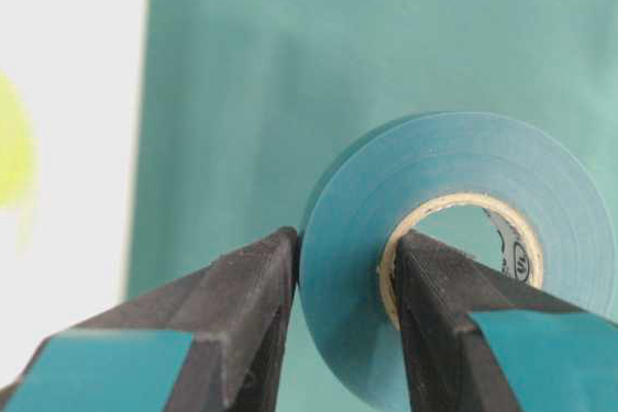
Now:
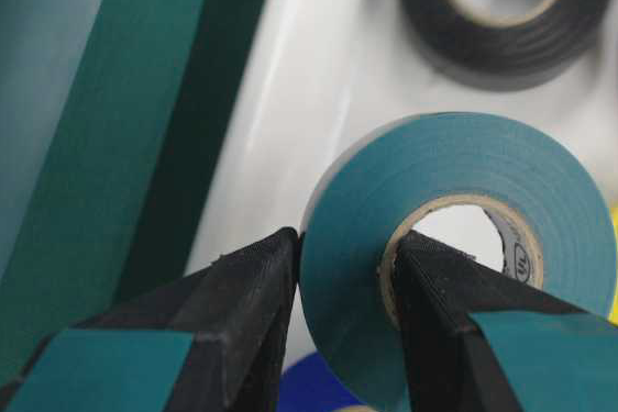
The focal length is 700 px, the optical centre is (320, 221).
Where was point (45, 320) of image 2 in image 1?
out of view
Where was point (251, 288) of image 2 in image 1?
on the gripper
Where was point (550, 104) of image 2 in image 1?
out of view
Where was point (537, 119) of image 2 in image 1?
out of view
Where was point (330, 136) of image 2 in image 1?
out of view
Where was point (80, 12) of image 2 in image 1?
out of view
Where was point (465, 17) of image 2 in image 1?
out of view
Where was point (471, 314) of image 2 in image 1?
on the gripper
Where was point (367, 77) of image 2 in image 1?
out of view
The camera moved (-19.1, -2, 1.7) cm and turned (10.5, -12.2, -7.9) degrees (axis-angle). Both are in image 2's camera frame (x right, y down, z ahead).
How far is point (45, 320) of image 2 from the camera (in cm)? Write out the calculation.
Same point in image 1: out of view, so can't triangulate
Depth ~ 24.1 cm
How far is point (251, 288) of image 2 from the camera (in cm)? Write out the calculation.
Same point in image 1: it moves with the camera, so can't triangulate
Depth ~ 12.1 cm
